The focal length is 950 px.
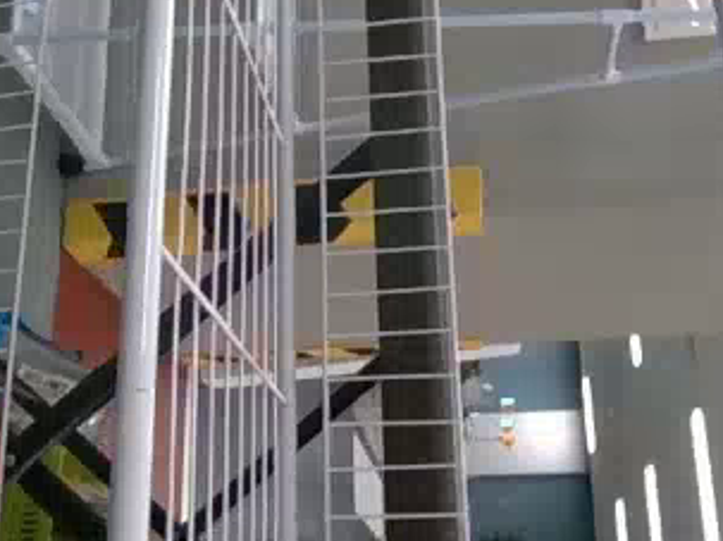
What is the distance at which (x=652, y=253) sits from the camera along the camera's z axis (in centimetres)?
191.0

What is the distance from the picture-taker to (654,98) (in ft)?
5.690

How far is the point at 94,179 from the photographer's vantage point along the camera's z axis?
1.845m

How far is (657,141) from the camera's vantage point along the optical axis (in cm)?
170.0

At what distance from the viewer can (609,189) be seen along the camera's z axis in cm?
167.7

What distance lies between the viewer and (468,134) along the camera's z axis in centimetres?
175.8

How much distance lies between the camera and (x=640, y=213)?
68.90 inches
